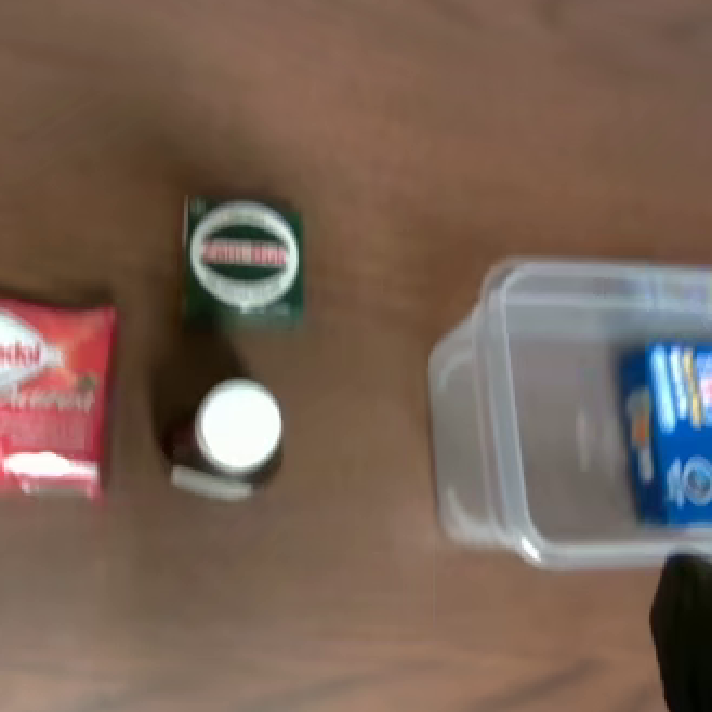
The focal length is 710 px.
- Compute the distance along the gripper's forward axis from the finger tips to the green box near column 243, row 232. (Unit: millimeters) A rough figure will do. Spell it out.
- two hundred eighty-eight millimetres
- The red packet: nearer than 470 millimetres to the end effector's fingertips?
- yes
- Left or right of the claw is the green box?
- left
